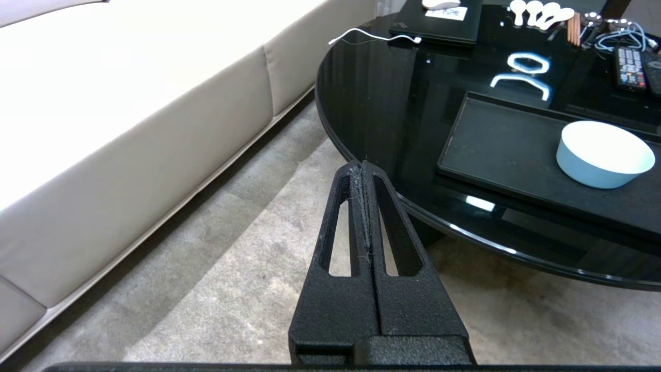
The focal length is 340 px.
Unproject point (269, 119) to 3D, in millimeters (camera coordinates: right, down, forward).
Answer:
(-207, -261, 1159)

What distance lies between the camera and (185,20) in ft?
3.486

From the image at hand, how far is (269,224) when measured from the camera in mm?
1033

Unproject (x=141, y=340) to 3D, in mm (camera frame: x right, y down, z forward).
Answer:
(-441, 341, 786)

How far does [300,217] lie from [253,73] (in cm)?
45.3

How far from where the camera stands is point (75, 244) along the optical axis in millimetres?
698

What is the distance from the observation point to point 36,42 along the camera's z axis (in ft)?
3.167

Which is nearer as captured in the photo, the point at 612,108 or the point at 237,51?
the point at 612,108

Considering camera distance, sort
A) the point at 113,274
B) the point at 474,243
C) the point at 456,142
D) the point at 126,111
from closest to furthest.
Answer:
the point at 474,243
the point at 456,142
the point at 126,111
the point at 113,274

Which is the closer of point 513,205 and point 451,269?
point 513,205

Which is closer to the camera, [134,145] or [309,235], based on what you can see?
[134,145]

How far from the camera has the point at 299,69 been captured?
1.191m

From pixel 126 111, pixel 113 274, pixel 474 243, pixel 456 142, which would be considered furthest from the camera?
pixel 113 274

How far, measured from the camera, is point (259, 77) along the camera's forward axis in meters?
1.017

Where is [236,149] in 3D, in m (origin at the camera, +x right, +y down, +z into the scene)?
(-0.292, -0.142, 1.061)

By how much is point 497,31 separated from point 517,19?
122 mm

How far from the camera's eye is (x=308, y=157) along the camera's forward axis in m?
1.257

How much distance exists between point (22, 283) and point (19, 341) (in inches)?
5.76

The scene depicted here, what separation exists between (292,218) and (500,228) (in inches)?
27.33

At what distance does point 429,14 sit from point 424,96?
412 millimetres

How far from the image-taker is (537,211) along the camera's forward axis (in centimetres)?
47.2

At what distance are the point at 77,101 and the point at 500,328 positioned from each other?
1109 millimetres

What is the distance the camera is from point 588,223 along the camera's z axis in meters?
0.459
